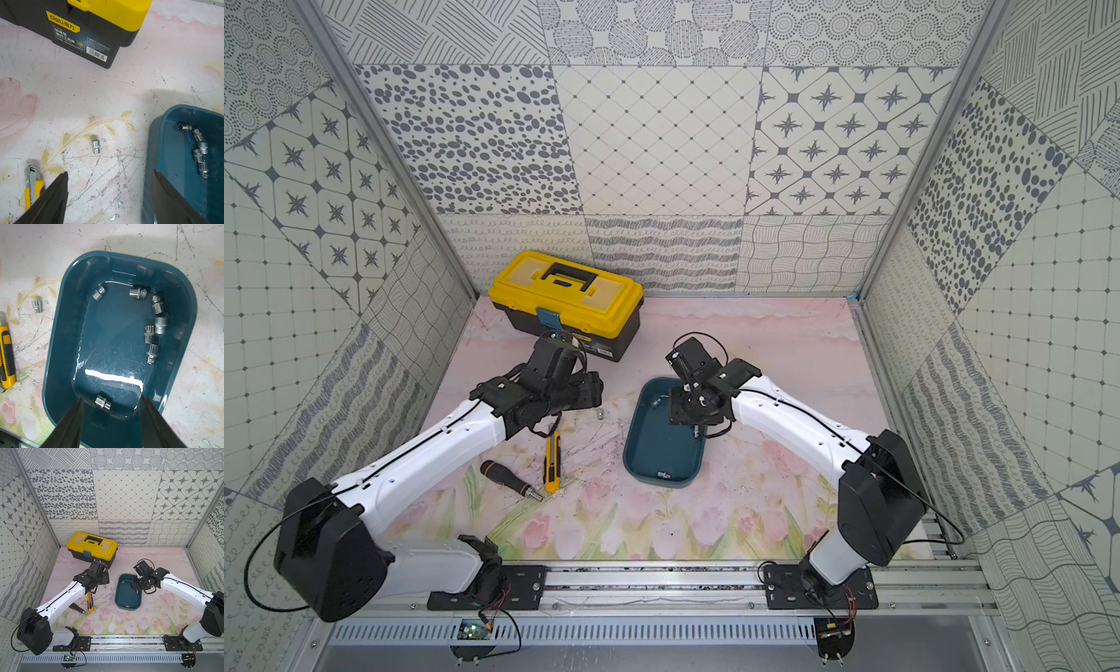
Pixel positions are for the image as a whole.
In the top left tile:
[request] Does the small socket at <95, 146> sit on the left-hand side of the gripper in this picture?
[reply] yes
